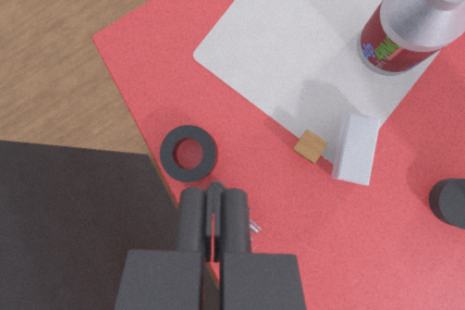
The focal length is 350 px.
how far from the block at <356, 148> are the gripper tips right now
Close to 0.231 meters.

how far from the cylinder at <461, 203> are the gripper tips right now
Close to 0.292 meters.

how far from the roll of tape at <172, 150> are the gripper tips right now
Close to 0.237 meters.

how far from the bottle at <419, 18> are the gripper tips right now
Close to 0.223 meters.

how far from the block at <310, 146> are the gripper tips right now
Close to 0.228 meters.

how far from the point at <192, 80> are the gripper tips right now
Close to 0.271 meters.

